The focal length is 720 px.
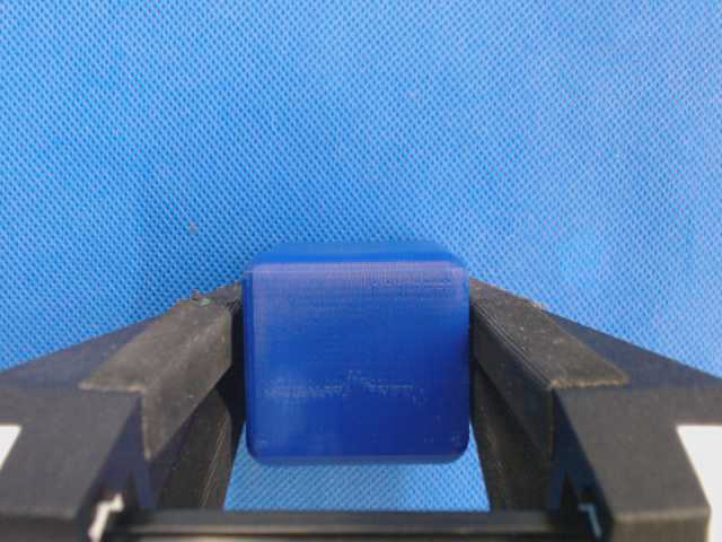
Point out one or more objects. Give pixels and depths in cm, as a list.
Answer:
- blue block [355, 350]: 13.1 cm

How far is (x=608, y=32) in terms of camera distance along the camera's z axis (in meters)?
0.169

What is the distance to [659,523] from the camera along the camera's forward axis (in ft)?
0.237

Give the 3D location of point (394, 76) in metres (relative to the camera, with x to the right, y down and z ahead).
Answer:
(0.011, -0.045, 0.169)

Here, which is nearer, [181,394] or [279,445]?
[181,394]

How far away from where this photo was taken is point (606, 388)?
0.093 m

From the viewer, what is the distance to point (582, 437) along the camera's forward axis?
0.088 metres

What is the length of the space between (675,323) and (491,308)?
0.235 ft

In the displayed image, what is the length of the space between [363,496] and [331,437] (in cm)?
5.3

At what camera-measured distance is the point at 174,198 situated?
17.1cm

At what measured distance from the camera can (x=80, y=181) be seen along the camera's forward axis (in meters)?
0.170

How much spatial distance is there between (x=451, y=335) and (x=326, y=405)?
0.026 metres

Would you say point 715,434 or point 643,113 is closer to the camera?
point 715,434

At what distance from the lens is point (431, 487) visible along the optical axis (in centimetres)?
17.9

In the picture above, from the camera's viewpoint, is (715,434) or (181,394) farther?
(181,394)

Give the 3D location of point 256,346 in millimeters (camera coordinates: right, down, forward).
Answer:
(-17, 14, 131)

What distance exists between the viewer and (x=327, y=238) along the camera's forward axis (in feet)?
0.568

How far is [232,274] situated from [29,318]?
51 millimetres
